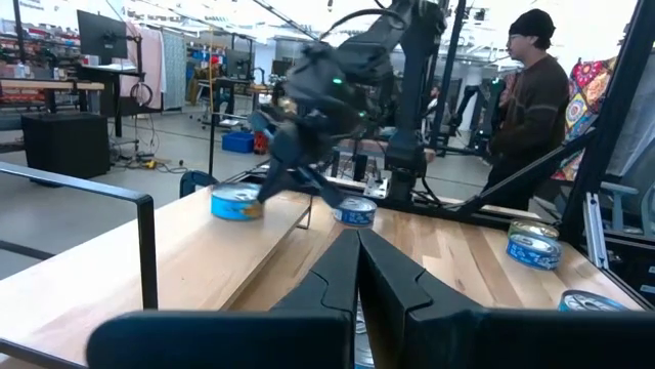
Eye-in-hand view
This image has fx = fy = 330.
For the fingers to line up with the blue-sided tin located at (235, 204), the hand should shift 15.0 centimetres to the left.
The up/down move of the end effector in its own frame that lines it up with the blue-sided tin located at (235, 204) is 13.6 centimetres down.
